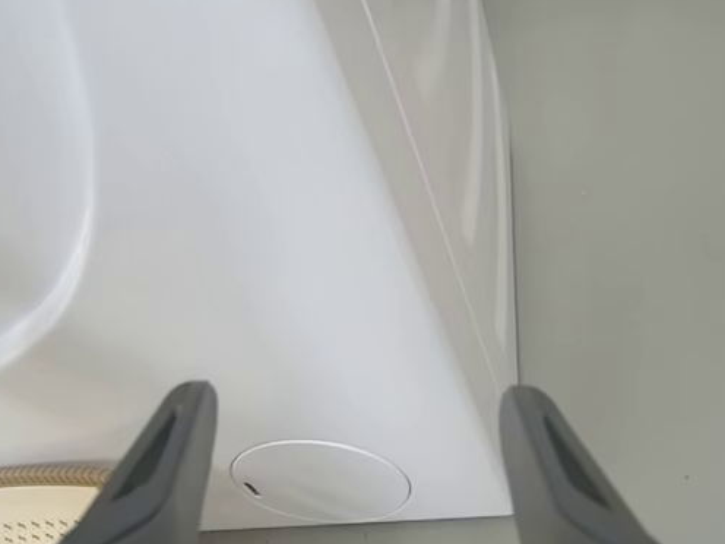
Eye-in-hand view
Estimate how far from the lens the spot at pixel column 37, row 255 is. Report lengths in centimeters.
31.6 cm
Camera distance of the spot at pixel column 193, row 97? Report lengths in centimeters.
22.9 cm
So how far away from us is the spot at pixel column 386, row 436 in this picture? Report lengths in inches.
15.1 in
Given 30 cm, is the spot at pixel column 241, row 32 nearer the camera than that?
yes
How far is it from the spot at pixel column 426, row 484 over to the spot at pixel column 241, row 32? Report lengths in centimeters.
29.7 cm
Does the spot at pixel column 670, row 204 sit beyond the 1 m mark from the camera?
no
